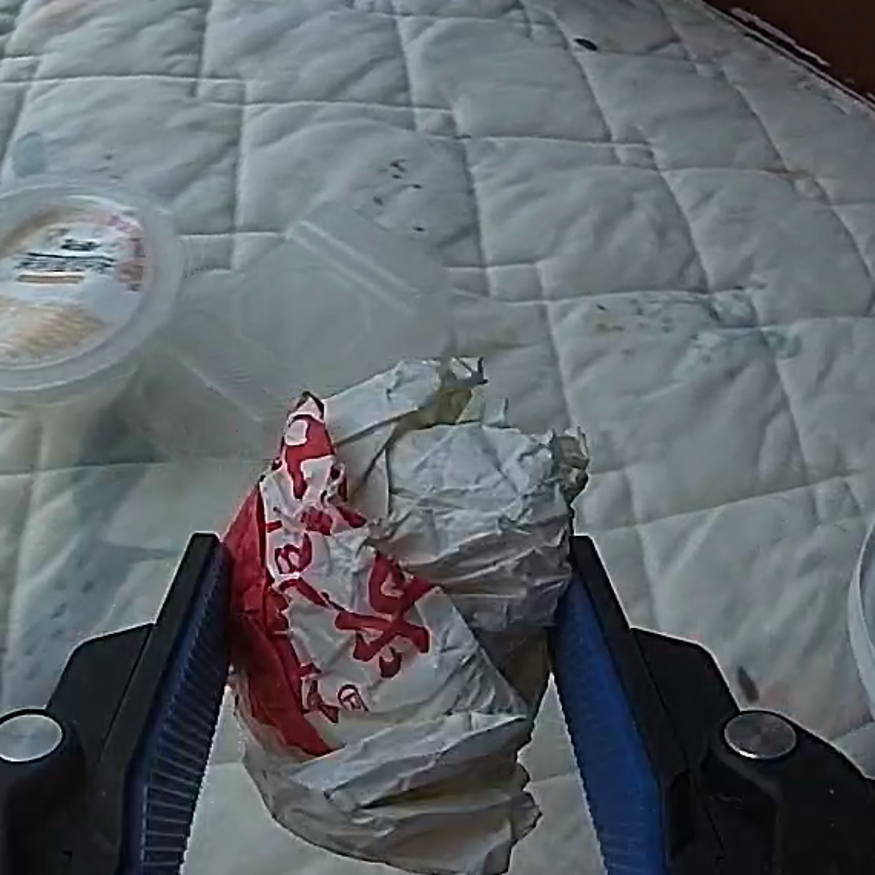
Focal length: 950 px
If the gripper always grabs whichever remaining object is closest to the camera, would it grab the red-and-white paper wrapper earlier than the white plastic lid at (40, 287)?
yes
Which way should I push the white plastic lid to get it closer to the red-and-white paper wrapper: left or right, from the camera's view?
right
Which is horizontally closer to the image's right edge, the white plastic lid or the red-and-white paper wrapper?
the red-and-white paper wrapper
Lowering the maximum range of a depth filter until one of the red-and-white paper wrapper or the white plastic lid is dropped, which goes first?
the white plastic lid
